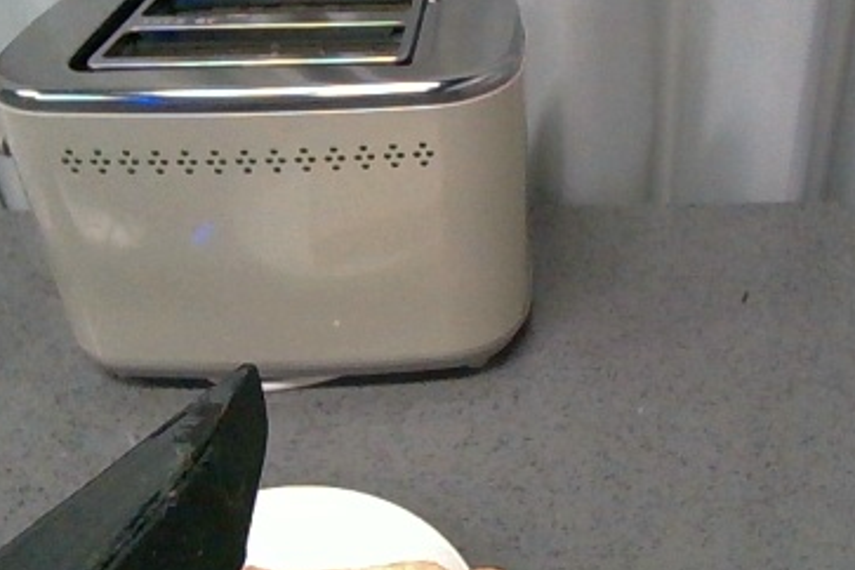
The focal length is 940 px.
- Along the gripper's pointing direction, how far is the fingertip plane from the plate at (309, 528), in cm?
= 21
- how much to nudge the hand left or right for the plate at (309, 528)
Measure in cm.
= left by 12
